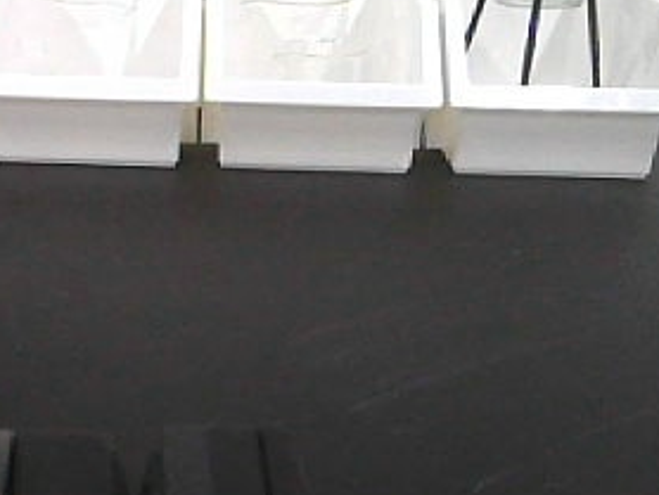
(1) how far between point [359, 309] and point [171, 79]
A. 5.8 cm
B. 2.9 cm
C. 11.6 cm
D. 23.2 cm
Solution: D
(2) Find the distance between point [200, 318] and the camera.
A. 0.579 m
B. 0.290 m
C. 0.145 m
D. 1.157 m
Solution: A
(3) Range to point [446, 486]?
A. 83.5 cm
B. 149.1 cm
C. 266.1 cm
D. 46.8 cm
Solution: D
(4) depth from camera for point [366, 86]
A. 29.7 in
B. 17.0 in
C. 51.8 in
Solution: A
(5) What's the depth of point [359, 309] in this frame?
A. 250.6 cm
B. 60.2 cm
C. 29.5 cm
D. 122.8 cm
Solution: B
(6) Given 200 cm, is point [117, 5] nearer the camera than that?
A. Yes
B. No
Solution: A
